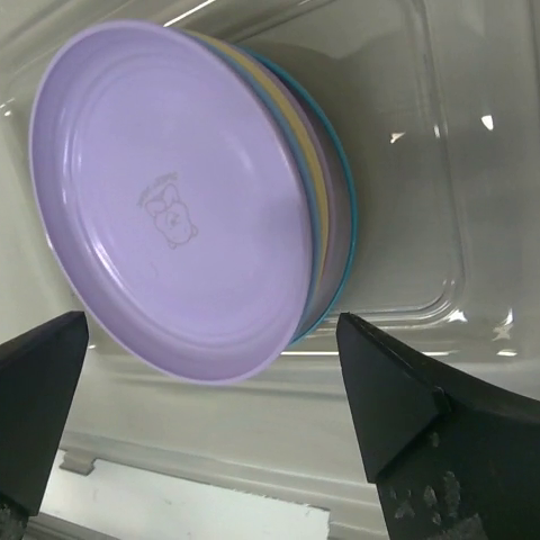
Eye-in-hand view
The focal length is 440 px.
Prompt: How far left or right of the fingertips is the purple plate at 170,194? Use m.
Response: 0.03m to the left

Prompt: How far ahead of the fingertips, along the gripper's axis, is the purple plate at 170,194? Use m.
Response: 0.11m

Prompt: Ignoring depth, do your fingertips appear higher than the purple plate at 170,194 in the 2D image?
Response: no

